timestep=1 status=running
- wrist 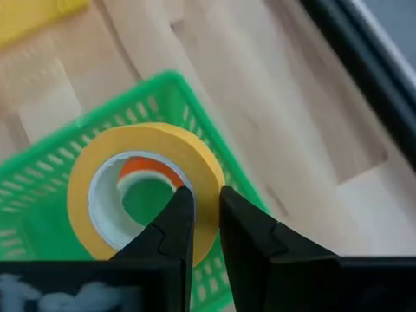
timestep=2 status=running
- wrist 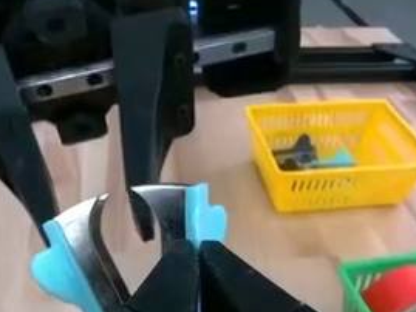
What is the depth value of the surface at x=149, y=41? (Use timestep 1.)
~0.21 m.
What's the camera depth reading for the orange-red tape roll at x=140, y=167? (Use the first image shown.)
~0.11 m.
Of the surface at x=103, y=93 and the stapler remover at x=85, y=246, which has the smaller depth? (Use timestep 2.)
The stapler remover at x=85, y=246.
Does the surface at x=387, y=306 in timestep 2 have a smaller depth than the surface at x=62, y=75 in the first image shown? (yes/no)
No.
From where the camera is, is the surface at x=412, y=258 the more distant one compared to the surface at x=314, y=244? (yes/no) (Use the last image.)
No.
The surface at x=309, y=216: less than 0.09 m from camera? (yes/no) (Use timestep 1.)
No.
